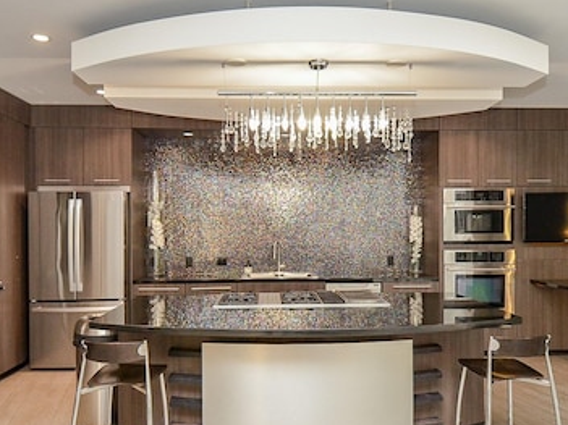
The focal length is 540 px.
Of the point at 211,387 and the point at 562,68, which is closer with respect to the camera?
the point at 211,387

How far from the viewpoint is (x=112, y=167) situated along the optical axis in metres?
5.69

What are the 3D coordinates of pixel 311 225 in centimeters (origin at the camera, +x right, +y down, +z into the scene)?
(32, 16, 627)

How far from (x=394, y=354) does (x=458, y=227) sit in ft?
9.98

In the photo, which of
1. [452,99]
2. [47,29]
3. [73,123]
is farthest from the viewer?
[73,123]

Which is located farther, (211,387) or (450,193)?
(450,193)

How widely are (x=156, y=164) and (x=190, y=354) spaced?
11.1 feet

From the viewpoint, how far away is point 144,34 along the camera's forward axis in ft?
10.9

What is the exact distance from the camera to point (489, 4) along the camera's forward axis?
3.28 meters

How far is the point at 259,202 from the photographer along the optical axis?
624 cm

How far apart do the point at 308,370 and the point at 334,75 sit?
2011 millimetres

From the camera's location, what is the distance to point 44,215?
17.5ft

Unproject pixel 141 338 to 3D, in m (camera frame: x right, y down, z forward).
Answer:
(-0.89, 0.80, 3.35)

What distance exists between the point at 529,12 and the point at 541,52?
43 cm

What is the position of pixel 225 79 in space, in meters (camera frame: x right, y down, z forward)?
(-0.42, -0.94, 3.94)

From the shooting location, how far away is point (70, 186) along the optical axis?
224 inches

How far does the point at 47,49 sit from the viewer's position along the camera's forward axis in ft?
13.2

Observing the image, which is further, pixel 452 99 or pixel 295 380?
pixel 452 99

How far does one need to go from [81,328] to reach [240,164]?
327 cm

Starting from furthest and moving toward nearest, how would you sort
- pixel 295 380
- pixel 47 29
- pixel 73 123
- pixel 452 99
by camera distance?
pixel 73 123 → pixel 452 99 → pixel 47 29 → pixel 295 380

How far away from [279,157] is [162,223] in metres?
1.53

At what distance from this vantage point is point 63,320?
528 centimetres

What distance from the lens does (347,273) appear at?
6253 mm
